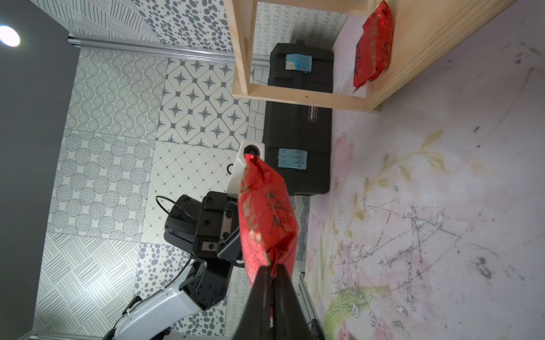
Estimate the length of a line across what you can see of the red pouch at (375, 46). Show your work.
True span ≈ 4.9 cm
Edge pixels: (356, 44), (390, 49)
Span in the image = √((390 - 356)² + (49 - 44)²) = 34 px
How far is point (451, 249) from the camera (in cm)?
16.7
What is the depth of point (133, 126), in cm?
71.1
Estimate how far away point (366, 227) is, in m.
0.302
